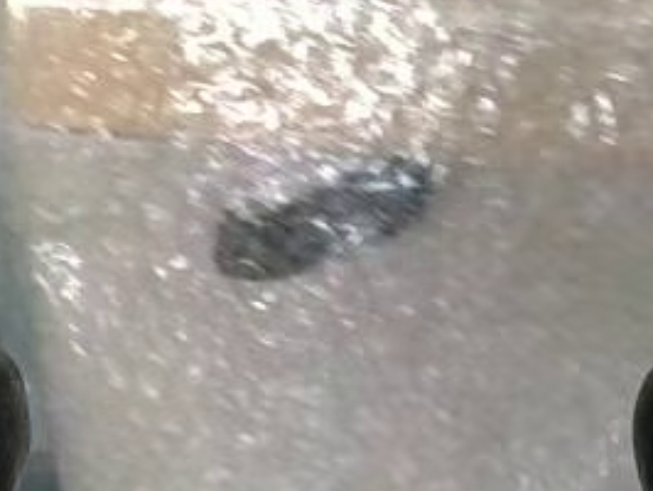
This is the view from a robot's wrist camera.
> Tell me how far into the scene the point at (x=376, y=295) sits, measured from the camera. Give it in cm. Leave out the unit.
23.4
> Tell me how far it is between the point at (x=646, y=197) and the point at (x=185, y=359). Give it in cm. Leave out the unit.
11.6
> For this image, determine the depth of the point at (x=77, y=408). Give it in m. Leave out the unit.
0.274
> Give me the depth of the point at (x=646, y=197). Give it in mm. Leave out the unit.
213
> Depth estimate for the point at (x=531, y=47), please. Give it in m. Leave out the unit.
0.209
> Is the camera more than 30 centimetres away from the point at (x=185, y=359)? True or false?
false
